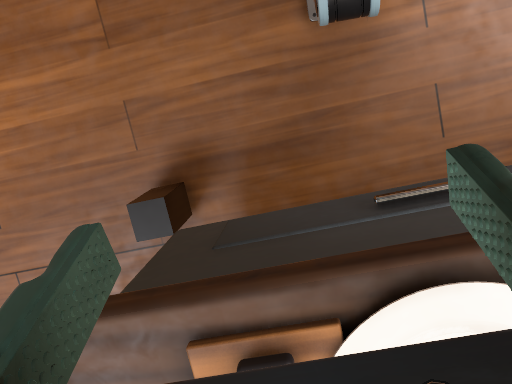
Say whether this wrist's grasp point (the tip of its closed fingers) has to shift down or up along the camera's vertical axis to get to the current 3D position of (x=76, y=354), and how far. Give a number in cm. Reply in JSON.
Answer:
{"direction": "down", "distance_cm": 3.6}

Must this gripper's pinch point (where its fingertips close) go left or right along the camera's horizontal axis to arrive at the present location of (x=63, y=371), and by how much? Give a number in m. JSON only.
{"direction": "left", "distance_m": 0.054}

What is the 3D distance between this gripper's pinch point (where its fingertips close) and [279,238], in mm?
660

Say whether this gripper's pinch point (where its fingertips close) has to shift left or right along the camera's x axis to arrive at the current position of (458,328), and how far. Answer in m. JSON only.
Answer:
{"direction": "right", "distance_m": 0.165}

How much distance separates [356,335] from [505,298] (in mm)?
122

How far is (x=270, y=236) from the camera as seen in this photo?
0.819m

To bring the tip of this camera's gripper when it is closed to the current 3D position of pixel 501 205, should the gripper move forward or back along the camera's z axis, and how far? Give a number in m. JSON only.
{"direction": "back", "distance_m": 0.045}

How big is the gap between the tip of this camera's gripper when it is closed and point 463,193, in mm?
57

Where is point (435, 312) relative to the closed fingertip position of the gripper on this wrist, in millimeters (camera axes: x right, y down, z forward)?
(143, 92, 235)

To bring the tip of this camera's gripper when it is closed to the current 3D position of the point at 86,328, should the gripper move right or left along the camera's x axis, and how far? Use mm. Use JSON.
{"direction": "left", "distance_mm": 53}

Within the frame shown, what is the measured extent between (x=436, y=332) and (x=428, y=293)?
41 mm

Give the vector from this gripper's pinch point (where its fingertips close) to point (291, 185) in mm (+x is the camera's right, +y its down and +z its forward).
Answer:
(85, -23, 1046)

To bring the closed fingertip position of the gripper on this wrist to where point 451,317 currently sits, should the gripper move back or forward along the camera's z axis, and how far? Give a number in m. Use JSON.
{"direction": "forward", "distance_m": 0.235}

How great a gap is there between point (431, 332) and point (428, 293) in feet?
0.127

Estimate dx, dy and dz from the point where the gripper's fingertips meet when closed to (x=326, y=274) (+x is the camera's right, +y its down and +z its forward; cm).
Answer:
(5.7, 6.6, 26.0)

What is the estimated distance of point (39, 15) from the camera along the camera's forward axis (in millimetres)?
1173

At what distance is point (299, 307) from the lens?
41.6 cm

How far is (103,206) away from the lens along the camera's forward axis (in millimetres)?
1263

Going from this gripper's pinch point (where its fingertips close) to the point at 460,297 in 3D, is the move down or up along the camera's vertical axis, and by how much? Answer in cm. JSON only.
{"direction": "down", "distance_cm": 7.9}

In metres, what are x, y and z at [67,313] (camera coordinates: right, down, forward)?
(-0.050, 0.032, 0.125)
